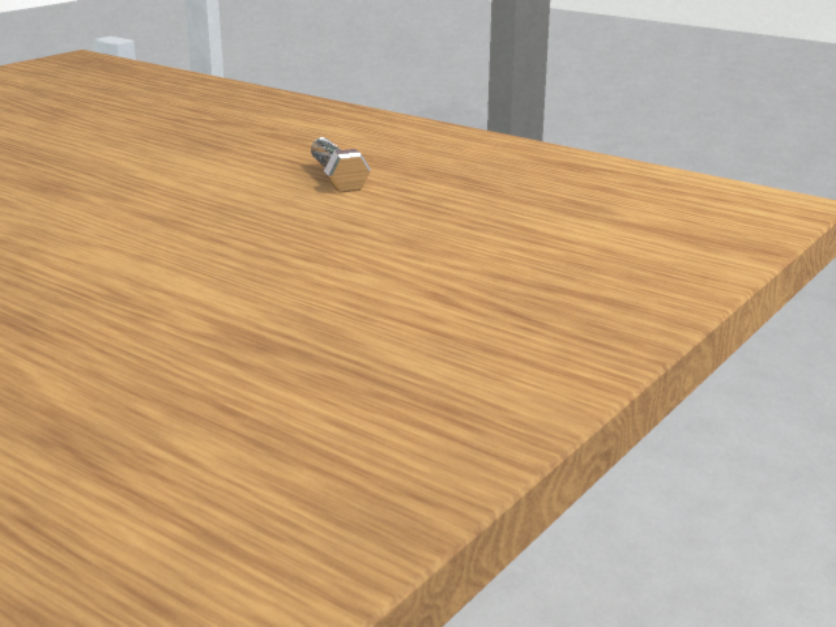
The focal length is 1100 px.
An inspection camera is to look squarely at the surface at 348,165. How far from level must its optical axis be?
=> around 0°
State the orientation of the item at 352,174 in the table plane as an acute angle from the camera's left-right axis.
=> around 67°
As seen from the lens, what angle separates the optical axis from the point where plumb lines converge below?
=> around 65°
